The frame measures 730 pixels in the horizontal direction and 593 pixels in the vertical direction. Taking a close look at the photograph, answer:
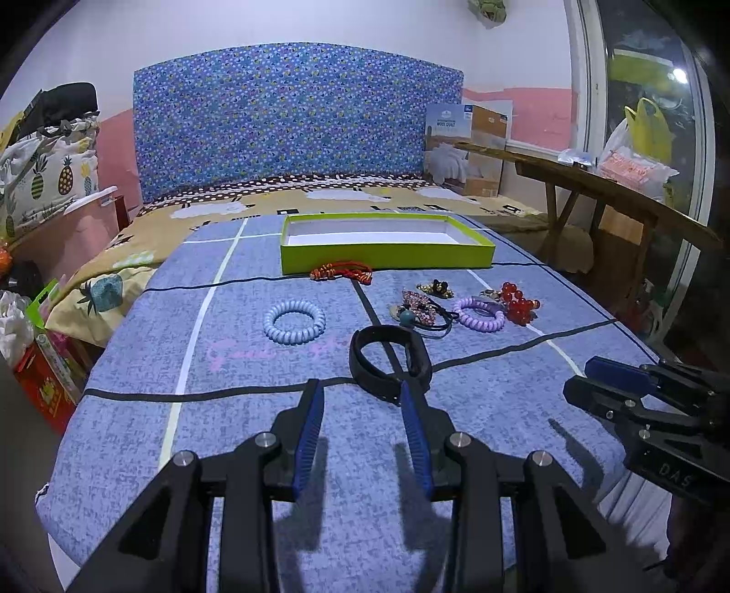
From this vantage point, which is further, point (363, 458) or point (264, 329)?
point (264, 329)

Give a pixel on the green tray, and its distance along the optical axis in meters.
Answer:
(475,256), 0.344 meters

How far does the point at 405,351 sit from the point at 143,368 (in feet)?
0.683

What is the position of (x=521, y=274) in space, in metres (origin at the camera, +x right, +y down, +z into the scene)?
(0.229, -0.055, 0.351)

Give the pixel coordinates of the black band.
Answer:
(390,361)

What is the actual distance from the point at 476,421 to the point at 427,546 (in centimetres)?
8.4

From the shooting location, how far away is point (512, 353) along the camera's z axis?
21.0 centimetres

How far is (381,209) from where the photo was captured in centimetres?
89.2

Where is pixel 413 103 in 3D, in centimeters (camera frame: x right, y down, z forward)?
(31.2, -125.5, 131.5)

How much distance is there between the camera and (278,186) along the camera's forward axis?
1231 millimetres

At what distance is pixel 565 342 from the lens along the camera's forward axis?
0.731ft

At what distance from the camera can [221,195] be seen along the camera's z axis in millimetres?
1083

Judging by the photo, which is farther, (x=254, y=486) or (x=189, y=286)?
(x=189, y=286)

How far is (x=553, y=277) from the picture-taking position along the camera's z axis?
0.359m

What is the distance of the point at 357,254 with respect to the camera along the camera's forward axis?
1.021ft

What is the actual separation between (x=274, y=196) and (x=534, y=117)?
4.784ft

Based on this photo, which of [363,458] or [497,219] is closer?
[363,458]

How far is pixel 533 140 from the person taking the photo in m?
1.117

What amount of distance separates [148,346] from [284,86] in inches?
59.41
